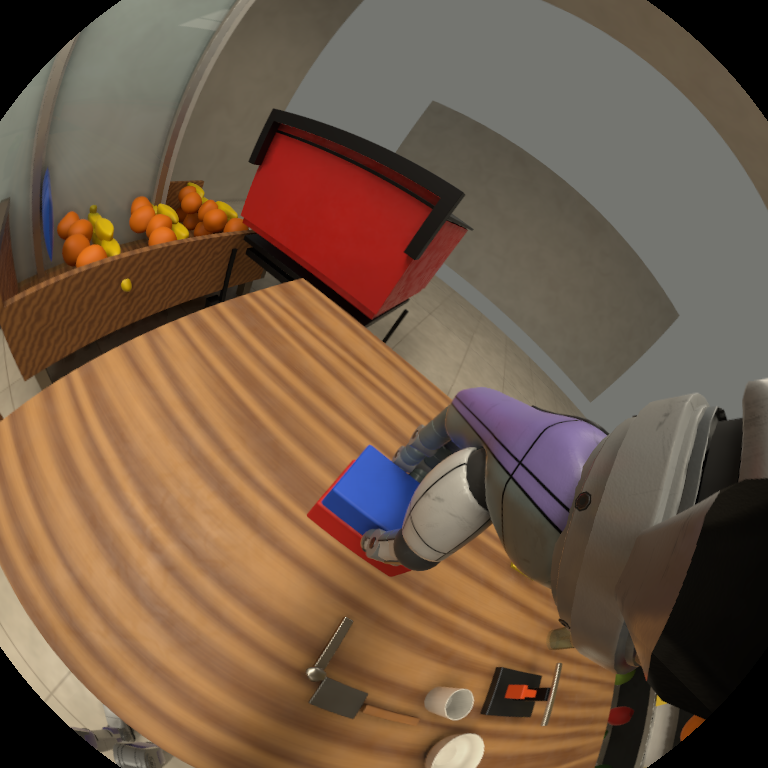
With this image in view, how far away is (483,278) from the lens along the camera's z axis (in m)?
5.730

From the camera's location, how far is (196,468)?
33.9 cm

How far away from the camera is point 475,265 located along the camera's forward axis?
5666mm

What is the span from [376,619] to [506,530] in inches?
16.29

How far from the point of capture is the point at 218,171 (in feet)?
7.250

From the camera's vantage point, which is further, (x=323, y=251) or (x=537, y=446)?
(x=323, y=251)

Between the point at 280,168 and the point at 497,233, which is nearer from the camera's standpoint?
the point at 280,168

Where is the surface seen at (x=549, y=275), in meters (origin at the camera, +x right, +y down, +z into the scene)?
(3.597, -2.358, 5.050)

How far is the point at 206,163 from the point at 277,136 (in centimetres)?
229.8

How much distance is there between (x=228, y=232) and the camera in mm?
1175

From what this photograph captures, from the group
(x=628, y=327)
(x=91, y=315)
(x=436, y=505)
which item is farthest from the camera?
(x=628, y=327)

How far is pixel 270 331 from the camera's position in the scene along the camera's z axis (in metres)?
0.606

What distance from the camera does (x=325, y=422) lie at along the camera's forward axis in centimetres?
52.9

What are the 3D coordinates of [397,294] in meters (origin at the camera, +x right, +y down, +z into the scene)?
(0.058, -0.384, 1.160)

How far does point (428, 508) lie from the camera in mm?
88

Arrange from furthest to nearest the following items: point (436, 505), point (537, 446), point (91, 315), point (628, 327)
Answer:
1. point (628, 327)
2. point (91, 315)
3. point (436, 505)
4. point (537, 446)

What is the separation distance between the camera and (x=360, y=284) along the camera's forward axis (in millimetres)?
1069

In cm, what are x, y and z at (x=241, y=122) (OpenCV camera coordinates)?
(-159.2, -292.2, 185.8)

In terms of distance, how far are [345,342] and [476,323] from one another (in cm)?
375.9

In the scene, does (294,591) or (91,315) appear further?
(91,315)

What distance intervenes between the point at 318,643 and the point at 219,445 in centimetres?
33.3

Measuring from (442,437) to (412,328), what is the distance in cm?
267.0

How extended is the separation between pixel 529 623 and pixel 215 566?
0.648 meters
